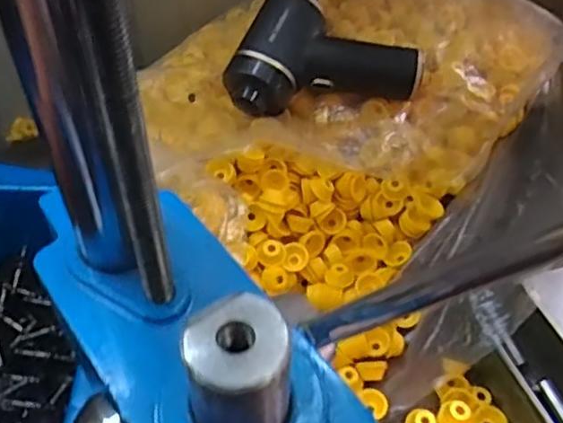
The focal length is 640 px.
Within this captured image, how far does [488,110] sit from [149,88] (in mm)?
294

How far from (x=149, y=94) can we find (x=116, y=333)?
364 millimetres

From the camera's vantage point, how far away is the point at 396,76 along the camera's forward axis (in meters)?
0.55

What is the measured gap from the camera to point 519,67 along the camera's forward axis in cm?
58.1

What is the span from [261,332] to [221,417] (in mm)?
42

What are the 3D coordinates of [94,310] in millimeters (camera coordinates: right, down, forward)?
(-70, 37, 236)

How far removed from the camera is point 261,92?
0.52 metres

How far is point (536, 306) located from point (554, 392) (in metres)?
0.06

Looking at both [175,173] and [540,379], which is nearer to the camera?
[540,379]

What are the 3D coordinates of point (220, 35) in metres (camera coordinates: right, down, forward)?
(-0.058, -0.167, 0.598)

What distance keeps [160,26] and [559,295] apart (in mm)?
446

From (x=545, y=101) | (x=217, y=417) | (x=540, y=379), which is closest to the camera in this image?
(x=217, y=417)

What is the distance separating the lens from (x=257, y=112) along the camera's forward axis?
53.6cm

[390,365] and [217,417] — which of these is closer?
[217,417]

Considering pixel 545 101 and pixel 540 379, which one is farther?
pixel 545 101

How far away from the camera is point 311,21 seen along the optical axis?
1.776ft

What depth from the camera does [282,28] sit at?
1.691ft

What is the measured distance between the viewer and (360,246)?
0.55 meters

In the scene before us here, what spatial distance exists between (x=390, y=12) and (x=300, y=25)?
4.83 inches

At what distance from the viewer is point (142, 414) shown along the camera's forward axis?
0.685 ft

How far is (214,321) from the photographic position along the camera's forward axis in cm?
18.1

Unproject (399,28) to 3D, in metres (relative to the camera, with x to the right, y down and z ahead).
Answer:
(0.110, -0.172, 0.601)

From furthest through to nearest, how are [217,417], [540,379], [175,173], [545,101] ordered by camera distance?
[545,101], [175,173], [540,379], [217,417]
